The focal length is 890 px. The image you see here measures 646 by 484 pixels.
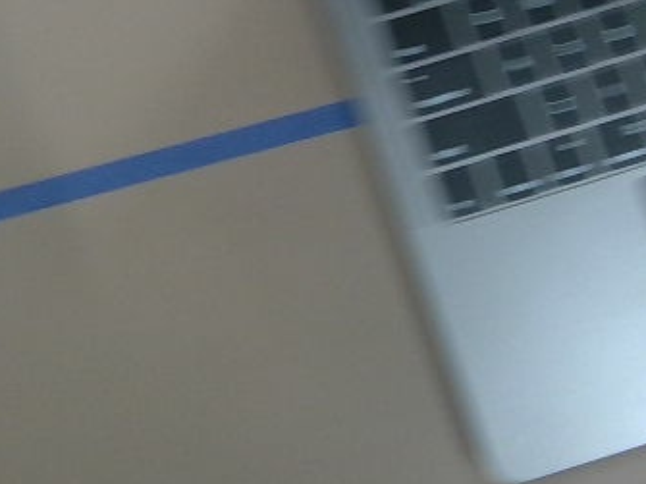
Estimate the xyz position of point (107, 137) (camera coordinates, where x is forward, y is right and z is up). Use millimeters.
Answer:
(311, -76, 37)

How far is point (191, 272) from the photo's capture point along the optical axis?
316 millimetres

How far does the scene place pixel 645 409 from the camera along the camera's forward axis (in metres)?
0.327

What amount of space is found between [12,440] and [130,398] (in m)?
0.043

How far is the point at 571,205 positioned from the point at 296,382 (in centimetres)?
11.5

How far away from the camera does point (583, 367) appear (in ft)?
1.063

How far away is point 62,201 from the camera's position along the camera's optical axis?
310mm

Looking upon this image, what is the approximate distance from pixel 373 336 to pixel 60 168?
12.5cm

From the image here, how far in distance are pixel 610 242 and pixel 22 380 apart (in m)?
0.212

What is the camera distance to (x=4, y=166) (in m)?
0.308

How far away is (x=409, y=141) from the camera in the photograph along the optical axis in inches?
12.34

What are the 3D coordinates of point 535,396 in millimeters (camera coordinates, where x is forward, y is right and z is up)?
(323, 74, -53)

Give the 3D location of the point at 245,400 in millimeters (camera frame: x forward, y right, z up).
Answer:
(320, -27, -56)

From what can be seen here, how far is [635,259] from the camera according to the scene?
323 millimetres

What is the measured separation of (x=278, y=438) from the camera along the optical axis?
0.322 m

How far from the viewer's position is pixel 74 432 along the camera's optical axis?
0.315m

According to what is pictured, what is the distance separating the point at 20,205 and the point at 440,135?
15.0 cm

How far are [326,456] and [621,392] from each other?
4.17 inches
